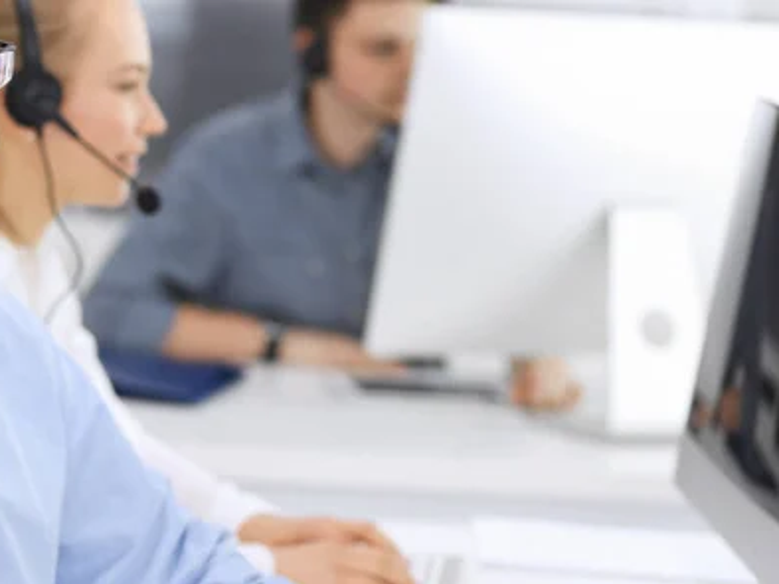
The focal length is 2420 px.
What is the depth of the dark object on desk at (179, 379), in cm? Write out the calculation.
Endpoints: (99, 354), (242, 376)
Real size ≈ 15.2 cm
Size in the image = √((242 − 99)² + (376 − 354)²) = 145 px
Depth = focal length × real size / size in the image = 2420 × 15.2 / 145 = 253.7 cm
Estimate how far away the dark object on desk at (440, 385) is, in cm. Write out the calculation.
Endpoints: (354, 378), (506, 389)
Real size ≈ 16.6 cm
Size in the image = √((506 − 354)² + (389 − 378)²) = 152 px
Depth = focal length × real size / size in the image = 2420 × 16.6 / 152 = 264.3 cm
